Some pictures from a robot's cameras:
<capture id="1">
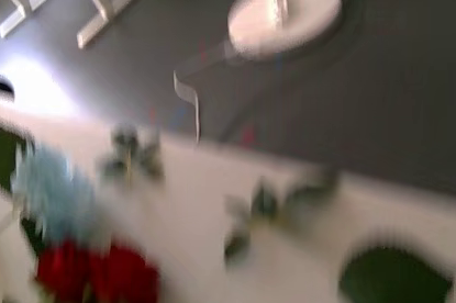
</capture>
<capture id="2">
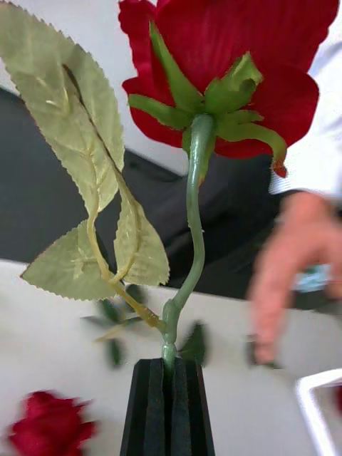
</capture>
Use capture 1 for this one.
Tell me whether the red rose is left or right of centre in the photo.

Left

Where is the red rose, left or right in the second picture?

Left

